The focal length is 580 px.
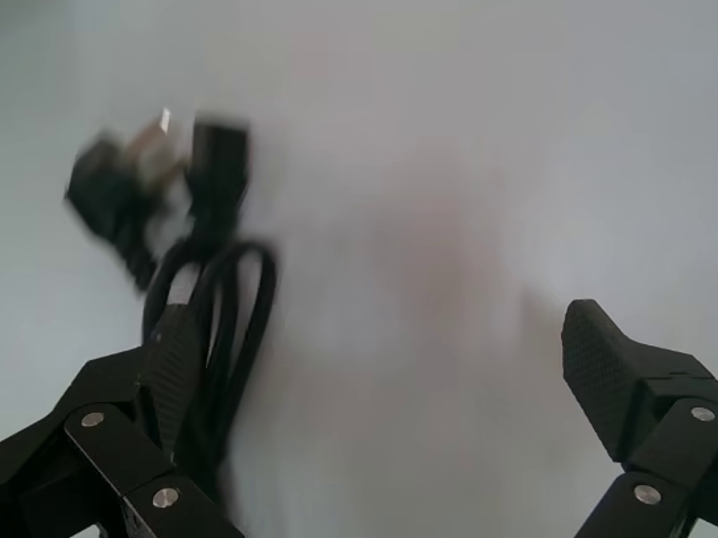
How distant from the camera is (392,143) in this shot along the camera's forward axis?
367 millimetres

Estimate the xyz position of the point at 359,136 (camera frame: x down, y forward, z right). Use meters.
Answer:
(-0.084, 0.369, 0.000)

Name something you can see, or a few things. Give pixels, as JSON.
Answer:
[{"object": "cord", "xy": [223, 298]}]

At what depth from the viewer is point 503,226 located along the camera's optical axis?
1.186 ft

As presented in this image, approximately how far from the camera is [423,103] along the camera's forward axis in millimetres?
367

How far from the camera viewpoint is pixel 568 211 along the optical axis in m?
0.359

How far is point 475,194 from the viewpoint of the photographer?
14.29 inches

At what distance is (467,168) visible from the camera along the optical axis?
14.32 inches

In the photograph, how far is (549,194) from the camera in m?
0.360

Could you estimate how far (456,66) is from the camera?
14.43 inches
